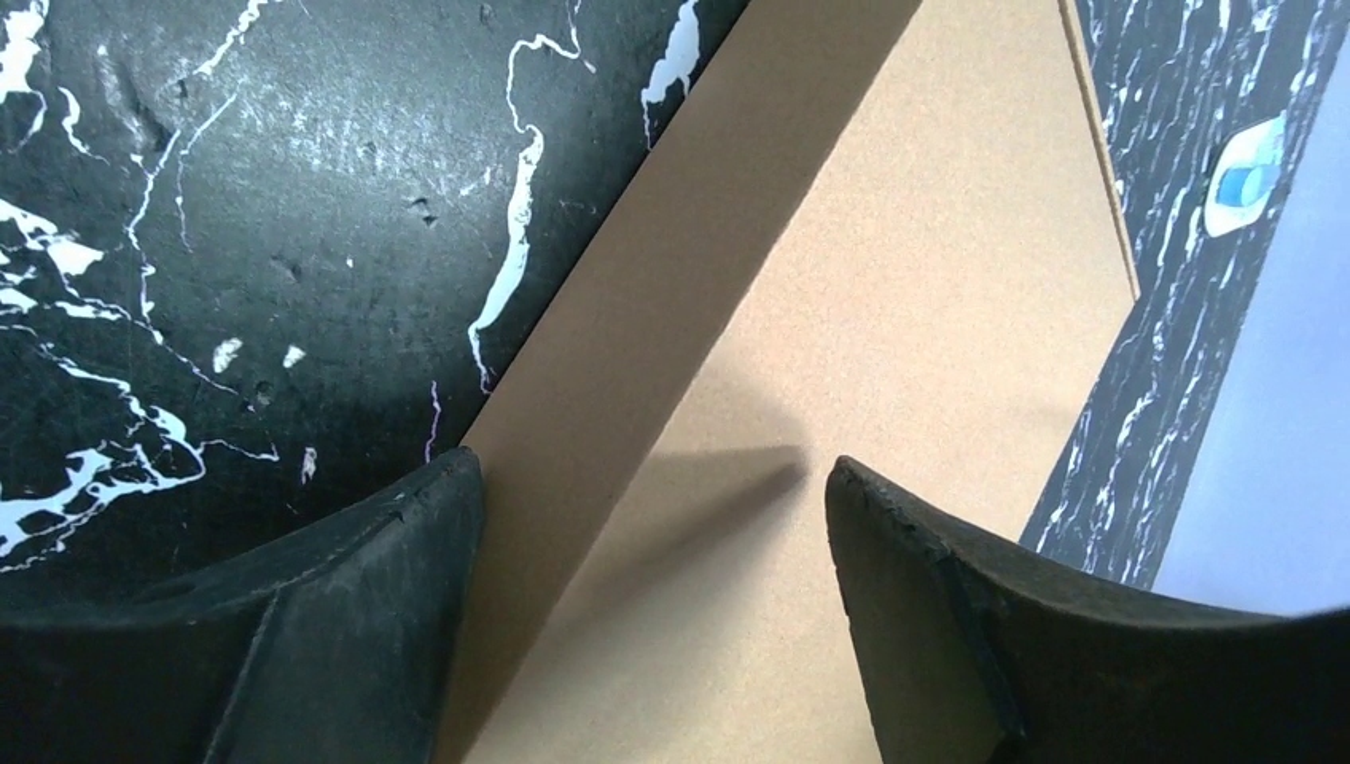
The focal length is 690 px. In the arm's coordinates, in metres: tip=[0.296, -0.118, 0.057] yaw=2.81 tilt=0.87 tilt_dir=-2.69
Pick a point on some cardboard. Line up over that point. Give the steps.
Cardboard: pixel (906, 354)
Going straight down, the gripper lands at: (651, 470)
Gap right in the image ≈ 0.066 m
Gap up in the image ≈ 0.018 m
Image right, in the arm's axes = (cos(yaw), sin(yaw)) = (cos(2.81), sin(2.81)) = (-0.946, 0.326)
Image up, in the arm's axes = (-sin(yaw), cos(yaw)) = (-0.326, -0.946)
Move = gap right · image right + gap up · image up = 0.066 · (-0.946, 0.326) + 0.018 · (-0.326, -0.946) = (-0.068, 0.004) m
New position = tip + move = (0.296, -0.118) + (-0.068, 0.004) = (0.228, -0.114) m
Length of the move = √((-0.068)² + 0.004²) = 0.068 m
Already lined up (within 0.02 m)? 0.068 ≥ 0.02, so no
